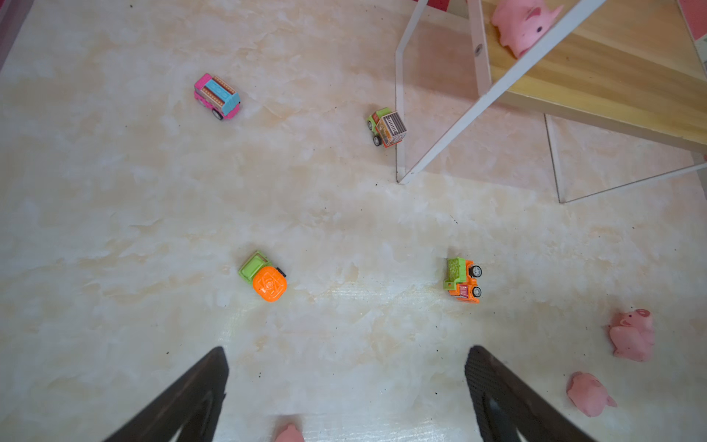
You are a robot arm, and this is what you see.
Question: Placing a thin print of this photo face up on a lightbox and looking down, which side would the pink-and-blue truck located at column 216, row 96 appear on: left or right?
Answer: left

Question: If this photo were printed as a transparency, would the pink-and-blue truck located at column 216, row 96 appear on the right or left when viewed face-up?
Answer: left

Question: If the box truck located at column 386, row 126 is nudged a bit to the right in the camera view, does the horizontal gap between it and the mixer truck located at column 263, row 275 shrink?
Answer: no

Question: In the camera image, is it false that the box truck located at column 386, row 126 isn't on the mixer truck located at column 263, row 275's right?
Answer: yes

